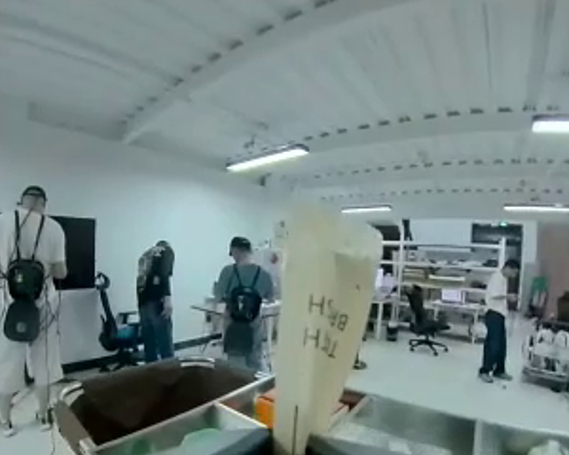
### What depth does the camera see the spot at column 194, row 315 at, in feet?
~12.7 feet.

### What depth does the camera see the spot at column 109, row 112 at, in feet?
~9.6 feet.

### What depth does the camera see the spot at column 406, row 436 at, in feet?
~1.4 feet.

